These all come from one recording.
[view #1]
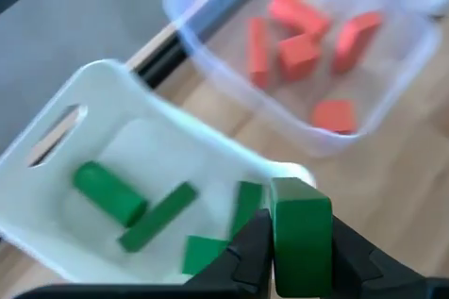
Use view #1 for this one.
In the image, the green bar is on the left.
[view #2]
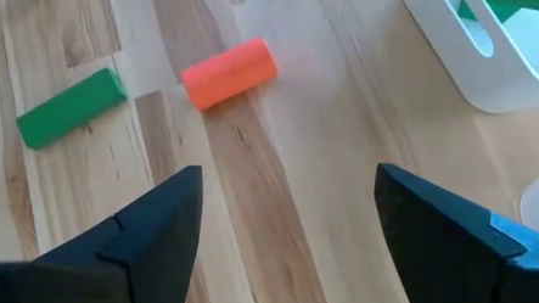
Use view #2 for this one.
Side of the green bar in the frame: left.
